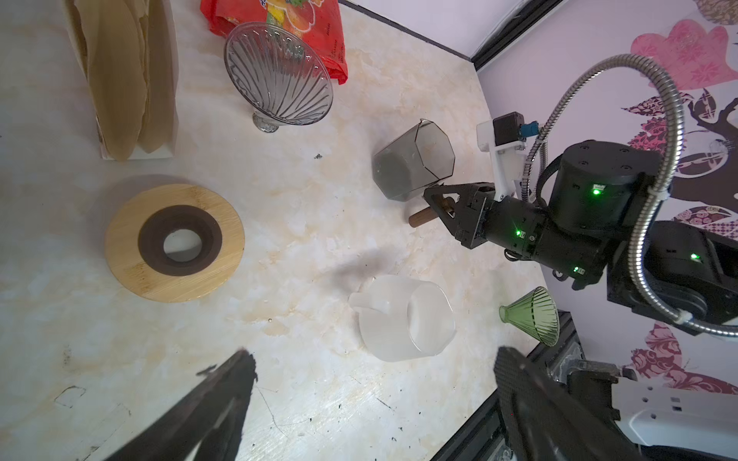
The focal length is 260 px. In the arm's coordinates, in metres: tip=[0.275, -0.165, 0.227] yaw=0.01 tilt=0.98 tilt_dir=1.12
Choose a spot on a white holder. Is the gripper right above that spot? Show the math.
White holder: pixel (172, 119)
Spot straight below the gripper: (252, 343)
Error right in the image ~ -0.106 m
Error up in the image ~ 0.185 m
Image right, in the arm's axes = (cos(yaw), sin(yaw)) = (cos(0.01), sin(0.01)) = (1.000, 0.010)
Image up, in the arm's axes = (-sin(yaw), cos(yaw)) = (-0.010, 1.000)
Move = error right * image right + error up * image up = -0.106 * (1.000, 0.010) + 0.185 * (-0.010, 1.000) = (-0.108, 0.184) m
Goal = tip + move = (0.275, -0.165) + (-0.108, 0.184) = (0.167, 0.019) m
Distance to move = sqrt((-0.108)**2 + 0.184**2) = 0.213 m
Lined up (within 0.02 m)? 0.213 >= 0.02, so no
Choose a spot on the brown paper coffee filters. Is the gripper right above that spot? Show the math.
Brown paper coffee filters: pixel (119, 80)
Spot straight below the gripper: (252, 343)
Error right in the image ~ -0.137 m
Error up in the image ~ 0.180 m
Image right, in the arm's axes = (cos(yaw), sin(yaw)) = (cos(0.01), sin(0.01)) = (1.000, 0.010)
Image up, in the arm's axes = (-sin(yaw), cos(yaw)) = (-0.010, 1.000)
Move = error right * image right + error up * image up = -0.137 * (1.000, 0.010) + 0.180 * (-0.010, 1.000) = (-0.139, 0.179) m
Goal = tip + move = (0.275, -0.165) + (-0.139, 0.179) = (0.136, 0.014) m
Distance to move = sqrt((-0.139)**2 + 0.179**2) = 0.227 m
Lined up (within 0.02 m)? 0.227 >= 0.02, so no
